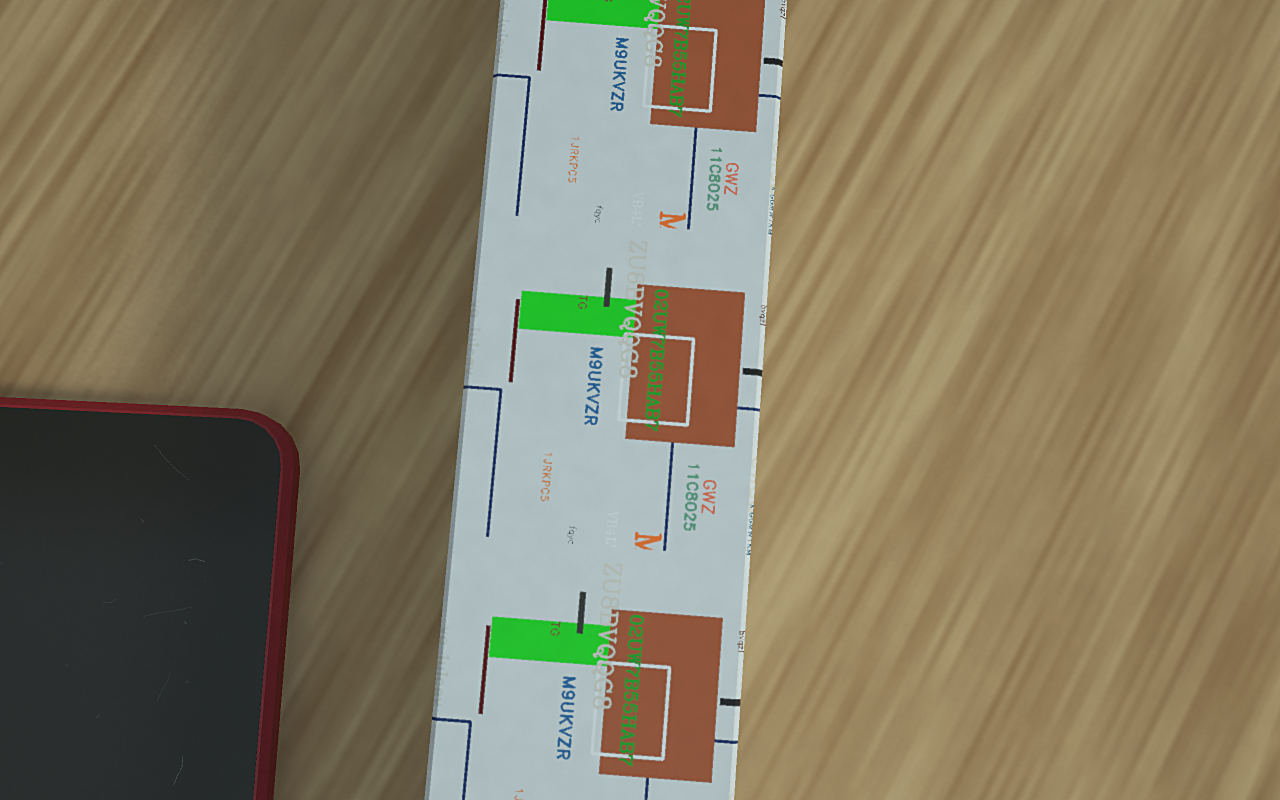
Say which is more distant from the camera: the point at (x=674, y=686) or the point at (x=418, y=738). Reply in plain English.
For the point at (x=674, y=686) versus the point at (x=418, y=738), the deeper object is the point at (x=418, y=738).
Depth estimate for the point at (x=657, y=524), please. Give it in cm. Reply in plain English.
Measured from the camera, the point at (x=657, y=524) is 21.0 centimeters away.
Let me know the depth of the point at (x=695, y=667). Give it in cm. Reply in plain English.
The point at (x=695, y=667) lies at roughly 20.7 centimeters from the camera.
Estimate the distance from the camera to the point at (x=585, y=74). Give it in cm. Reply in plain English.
Along the camera's viewing axis, the point at (x=585, y=74) is 21.9 centimeters out.
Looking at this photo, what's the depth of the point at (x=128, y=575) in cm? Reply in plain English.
From the viewpoint of this photo, the point at (x=128, y=575) is 24.3 centimeters away.
